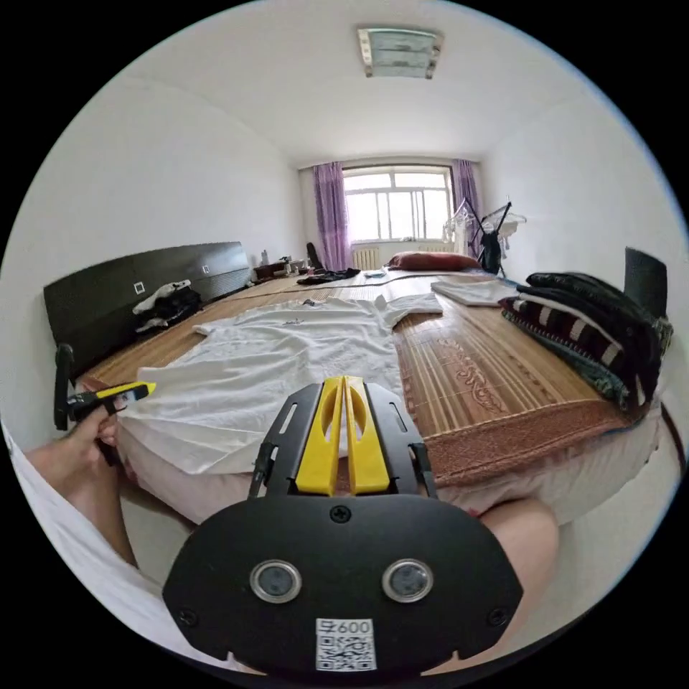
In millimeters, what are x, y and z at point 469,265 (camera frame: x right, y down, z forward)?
(1118, -793, 1501)

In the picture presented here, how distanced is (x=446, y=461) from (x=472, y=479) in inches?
1.59

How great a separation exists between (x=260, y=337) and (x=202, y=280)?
1.70 meters

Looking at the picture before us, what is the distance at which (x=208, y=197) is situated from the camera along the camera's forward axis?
5.244ft

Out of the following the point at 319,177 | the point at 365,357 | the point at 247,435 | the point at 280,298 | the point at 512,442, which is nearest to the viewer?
the point at 512,442

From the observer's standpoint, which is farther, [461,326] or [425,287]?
[425,287]

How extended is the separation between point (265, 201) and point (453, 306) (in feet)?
12.03

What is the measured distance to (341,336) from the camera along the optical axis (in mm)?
598

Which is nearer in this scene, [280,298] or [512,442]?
[512,442]

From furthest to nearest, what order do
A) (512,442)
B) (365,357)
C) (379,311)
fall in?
(379,311), (365,357), (512,442)

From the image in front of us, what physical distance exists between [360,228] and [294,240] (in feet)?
5.54

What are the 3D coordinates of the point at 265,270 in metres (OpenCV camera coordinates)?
(-1.165, -1.244, 2.718)

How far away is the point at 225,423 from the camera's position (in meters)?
0.32

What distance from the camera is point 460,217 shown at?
105.48 inches

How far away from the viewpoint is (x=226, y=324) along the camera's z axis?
87.7 centimetres

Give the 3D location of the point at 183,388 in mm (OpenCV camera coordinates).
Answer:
(-420, 89, 427)

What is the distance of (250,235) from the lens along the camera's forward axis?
2536mm

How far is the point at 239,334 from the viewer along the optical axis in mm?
728

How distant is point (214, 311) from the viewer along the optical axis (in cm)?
117.2

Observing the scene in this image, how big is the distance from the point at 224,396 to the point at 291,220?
14.900ft

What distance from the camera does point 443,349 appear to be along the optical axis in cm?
42.0

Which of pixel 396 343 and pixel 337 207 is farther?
pixel 337 207

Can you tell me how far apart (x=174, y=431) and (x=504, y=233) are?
12.755 ft
